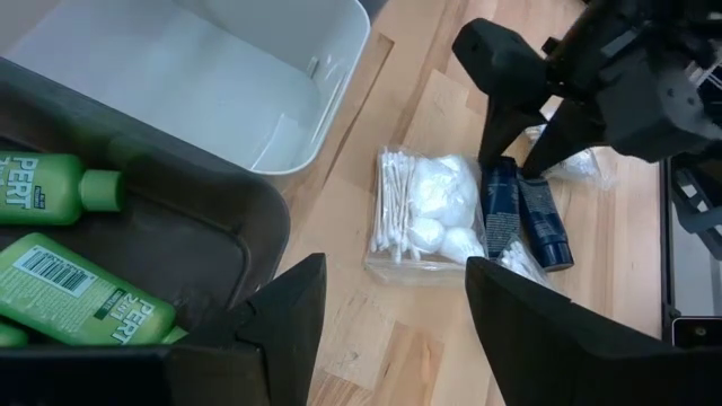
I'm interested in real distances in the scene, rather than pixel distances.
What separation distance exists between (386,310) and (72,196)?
196 millimetres

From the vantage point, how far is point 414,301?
0.878 ft

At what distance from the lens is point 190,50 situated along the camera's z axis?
0.261m

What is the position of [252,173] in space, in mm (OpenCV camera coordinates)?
(-52, -15, 168)

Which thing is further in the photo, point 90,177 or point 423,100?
point 423,100

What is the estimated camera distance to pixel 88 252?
201 millimetres

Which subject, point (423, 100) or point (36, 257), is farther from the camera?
point (423, 100)

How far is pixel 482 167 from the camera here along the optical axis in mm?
315

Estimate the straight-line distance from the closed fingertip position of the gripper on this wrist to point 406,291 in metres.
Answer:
0.165

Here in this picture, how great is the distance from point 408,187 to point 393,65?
12.9 cm

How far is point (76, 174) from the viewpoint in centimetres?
18.4

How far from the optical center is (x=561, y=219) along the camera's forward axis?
1.159 ft

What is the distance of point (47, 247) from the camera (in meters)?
0.174

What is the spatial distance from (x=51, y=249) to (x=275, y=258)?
0.369 ft

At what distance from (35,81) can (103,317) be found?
0.109 metres

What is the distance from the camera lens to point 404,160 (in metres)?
0.283

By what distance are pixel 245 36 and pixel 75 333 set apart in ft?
0.724

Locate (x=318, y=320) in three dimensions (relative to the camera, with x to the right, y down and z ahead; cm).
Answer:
(-1.2, 3.0, 9.4)

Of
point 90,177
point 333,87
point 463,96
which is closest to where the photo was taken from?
point 90,177

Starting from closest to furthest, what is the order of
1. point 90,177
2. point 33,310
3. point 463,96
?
1. point 33,310
2. point 90,177
3. point 463,96

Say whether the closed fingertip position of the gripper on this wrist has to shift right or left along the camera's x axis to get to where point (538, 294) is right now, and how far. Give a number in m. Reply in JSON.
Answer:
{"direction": "right", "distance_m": 0.027}

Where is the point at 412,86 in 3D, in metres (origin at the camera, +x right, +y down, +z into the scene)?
(0.044, -0.110, 0.334)

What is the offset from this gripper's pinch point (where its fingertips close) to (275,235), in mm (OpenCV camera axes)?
(-53, -5, 67)

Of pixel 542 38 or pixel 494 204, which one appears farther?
pixel 542 38

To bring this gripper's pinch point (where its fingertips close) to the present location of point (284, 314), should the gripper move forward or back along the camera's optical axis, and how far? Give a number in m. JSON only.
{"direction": "back", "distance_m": 0.041}

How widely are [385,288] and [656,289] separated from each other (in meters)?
0.308

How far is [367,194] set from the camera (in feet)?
0.922
